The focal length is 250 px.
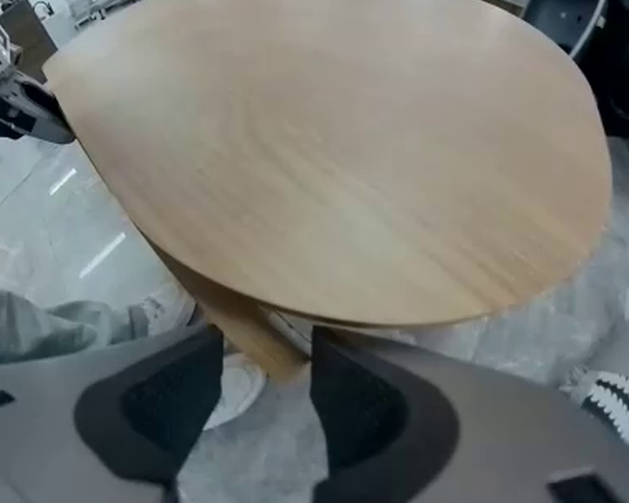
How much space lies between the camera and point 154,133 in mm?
112

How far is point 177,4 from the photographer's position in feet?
0.90

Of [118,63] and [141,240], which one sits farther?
[141,240]

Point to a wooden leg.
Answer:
(225, 311)

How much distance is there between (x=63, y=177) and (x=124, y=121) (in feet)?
3.50

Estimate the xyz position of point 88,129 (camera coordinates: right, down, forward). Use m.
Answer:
(-0.157, -0.082, 0.118)

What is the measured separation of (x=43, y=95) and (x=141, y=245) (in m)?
0.48

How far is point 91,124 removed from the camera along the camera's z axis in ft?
0.40

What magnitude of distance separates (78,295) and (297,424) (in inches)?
25.12

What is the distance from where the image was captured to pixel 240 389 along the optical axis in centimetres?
40.9

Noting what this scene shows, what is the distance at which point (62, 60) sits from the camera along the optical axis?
0.23m

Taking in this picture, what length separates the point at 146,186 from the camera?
97mm

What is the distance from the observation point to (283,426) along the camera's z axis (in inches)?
17.03

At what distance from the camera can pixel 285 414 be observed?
1.447 feet

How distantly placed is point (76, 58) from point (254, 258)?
472mm

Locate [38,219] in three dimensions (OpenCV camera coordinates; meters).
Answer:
(-1.033, -0.076, 0.603)

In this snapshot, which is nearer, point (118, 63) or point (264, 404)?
point (118, 63)

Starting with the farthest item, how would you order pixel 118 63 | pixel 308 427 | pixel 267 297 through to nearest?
1. pixel 308 427
2. pixel 118 63
3. pixel 267 297
